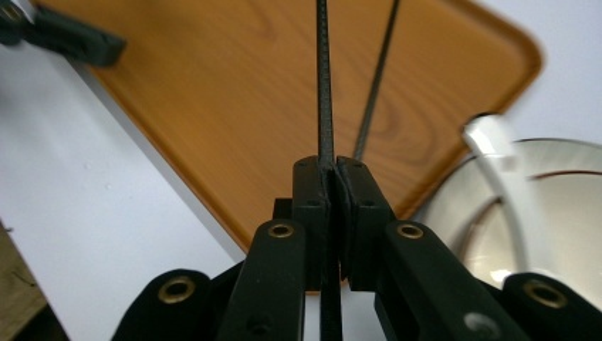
camera to the plate at 567,213 distance pls Answer: 133 millimetres
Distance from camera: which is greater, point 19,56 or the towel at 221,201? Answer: towel not visible
What's the distance from my viewpoint to point 544,226? Answer: 116 millimetres
closer to camera: point 547,198 or point 476,310? Answer: point 476,310
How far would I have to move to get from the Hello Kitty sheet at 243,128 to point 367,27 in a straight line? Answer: no Hello Kitty sheet visible
